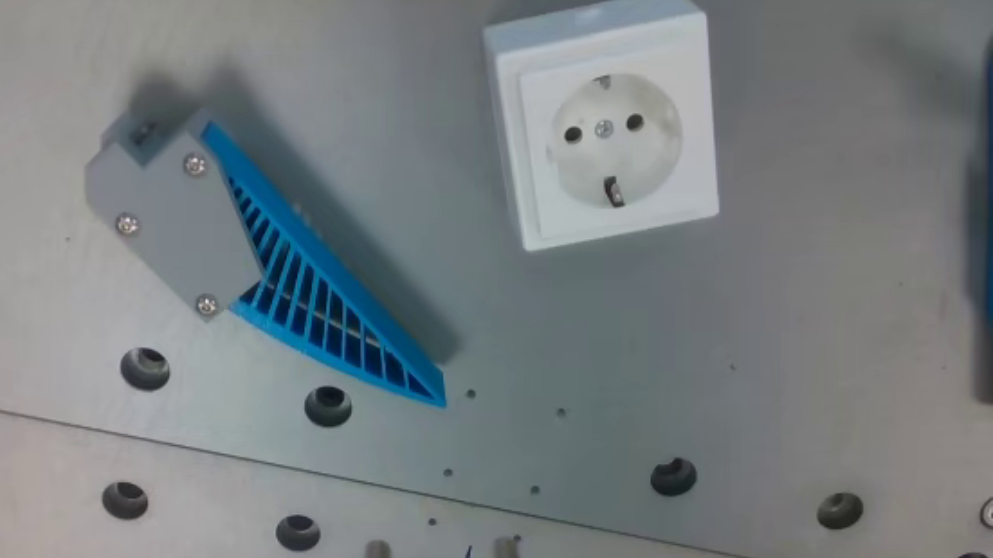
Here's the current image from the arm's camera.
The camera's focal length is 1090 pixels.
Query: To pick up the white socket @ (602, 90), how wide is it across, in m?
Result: about 0.062m
